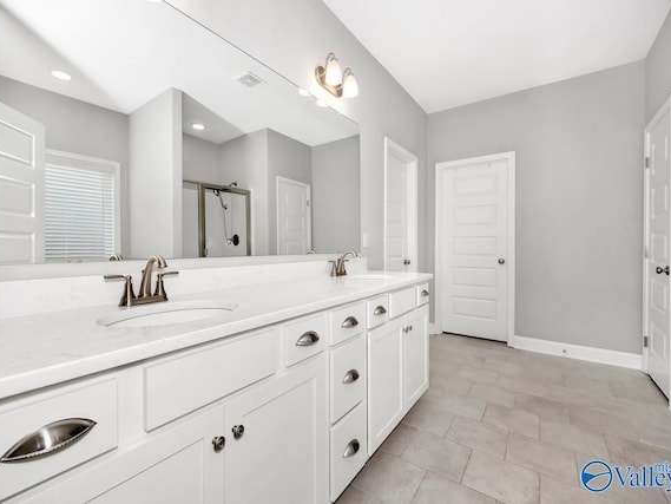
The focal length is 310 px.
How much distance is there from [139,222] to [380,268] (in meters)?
1.97

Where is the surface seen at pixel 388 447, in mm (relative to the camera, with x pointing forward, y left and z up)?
(1636, -278, -1036)

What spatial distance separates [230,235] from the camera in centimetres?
140

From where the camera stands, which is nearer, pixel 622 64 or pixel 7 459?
pixel 7 459

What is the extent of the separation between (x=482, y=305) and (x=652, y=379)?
1368 mm

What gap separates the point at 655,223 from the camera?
95.9 inches

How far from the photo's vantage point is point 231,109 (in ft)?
4.61

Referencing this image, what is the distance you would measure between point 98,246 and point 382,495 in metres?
1.48

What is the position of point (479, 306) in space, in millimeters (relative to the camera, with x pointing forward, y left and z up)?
(3523, -1615, -612)

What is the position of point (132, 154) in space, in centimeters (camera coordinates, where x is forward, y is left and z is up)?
(105, 71, 34)

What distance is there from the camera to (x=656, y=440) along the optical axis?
1.74m

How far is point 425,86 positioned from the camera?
3.14 metres

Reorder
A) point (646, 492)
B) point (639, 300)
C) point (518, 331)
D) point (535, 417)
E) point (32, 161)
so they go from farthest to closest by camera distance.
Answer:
point (518, 331) > point (639, 300) > point (535, 417) > point (646, 492) > point (32, 161)

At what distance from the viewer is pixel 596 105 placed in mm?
2880

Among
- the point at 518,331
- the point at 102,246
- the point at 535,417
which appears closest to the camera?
the point at 102,246

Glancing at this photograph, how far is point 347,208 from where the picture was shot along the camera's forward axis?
219cm

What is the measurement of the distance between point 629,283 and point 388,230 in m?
2.12

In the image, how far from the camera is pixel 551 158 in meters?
3.08

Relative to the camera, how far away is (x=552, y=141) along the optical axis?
3067mm

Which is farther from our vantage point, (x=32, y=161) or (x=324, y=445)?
(x=324, y=445)

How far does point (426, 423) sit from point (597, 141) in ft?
9.58

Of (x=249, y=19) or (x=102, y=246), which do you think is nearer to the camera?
(x=102, y=246)

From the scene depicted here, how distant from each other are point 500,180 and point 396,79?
152cm
